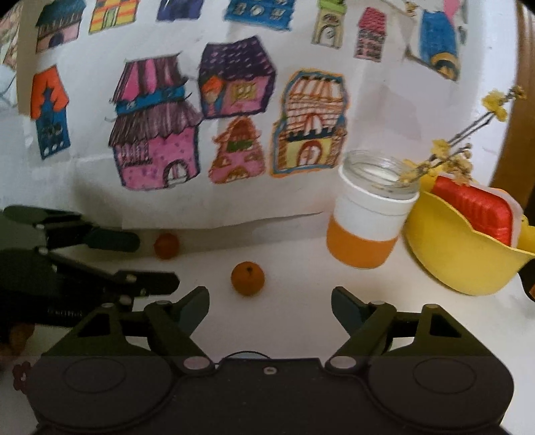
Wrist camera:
I'm about to grab the orange near x=247, y=278. How wide is it? Tell me briefly.
About 2.9 centimetres, judging by the image.
How far would I have to move to get from the white-and-orange jar near x=374, y=204 to the orange near x=247, y=278 in a straight line? Tell me briefly.
Approximately 12.6 centimetres.
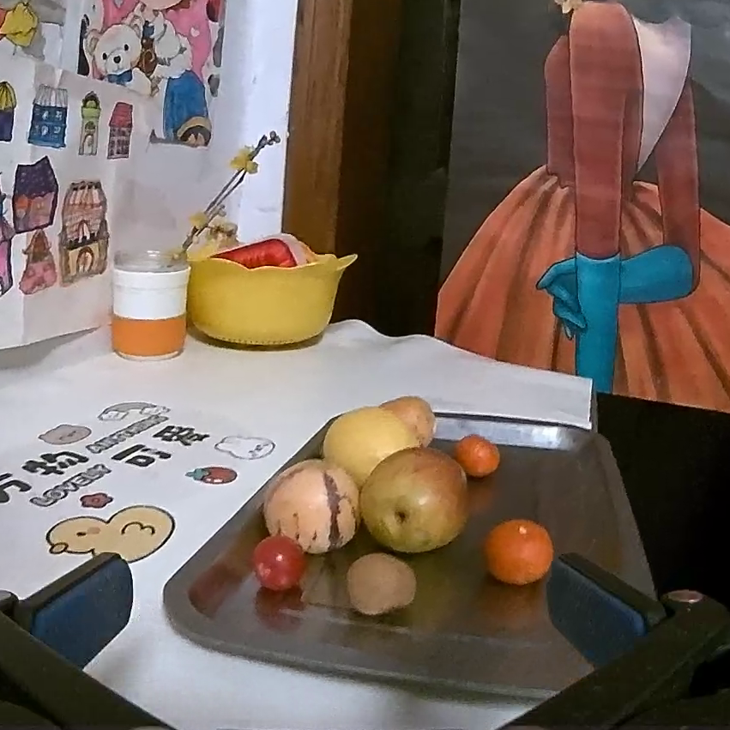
I'm about to grab the cherry tomato near x=277, y=562. How wide is it? Tell me briefly.
About 2.4 centimetres, judging by the image.
How far would I have to move to get from the yellow bowl near x=268, y=306 to the poster near x=630, y=140 in a straight line? Tell me briefly.
Approximately 63.1 centimetres.
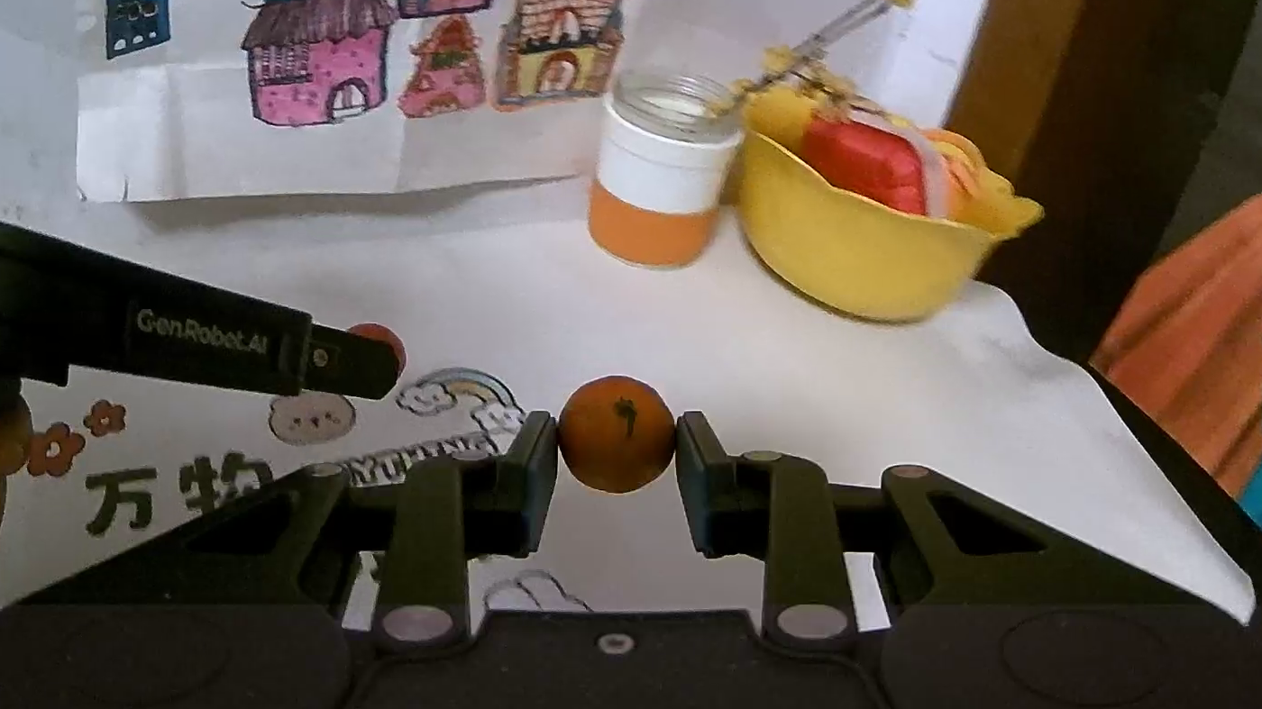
I'm about to grab the orange-and-white jar near x=671, y=131. How wide is it? Tell me briefly.
About 7.4 centimetres, judging by the image.
How far would I have to move to get from the orange near x=616, y=424 to the orange-and-white jar near x=671, y=131 in a straight line? Tell me briefly.
Approximately 24.8 centimetres.
